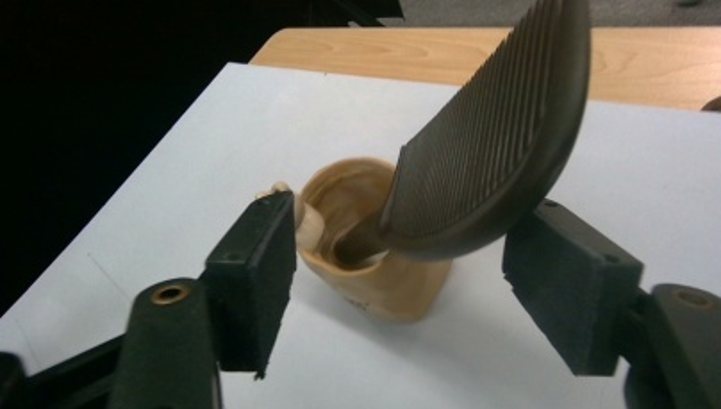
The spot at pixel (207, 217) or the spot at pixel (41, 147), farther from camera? The spot at pixel (41, 147)
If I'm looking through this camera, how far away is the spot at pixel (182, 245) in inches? 14.7 in
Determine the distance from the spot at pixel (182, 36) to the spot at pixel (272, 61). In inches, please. 28.2 in
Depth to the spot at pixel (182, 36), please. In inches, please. 42.4 in
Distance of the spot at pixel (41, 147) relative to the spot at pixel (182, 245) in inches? 30.8 in
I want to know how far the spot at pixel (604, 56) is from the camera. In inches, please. 11.9 in
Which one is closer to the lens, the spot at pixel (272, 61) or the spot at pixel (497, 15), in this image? The spot at pixel (272, 61)
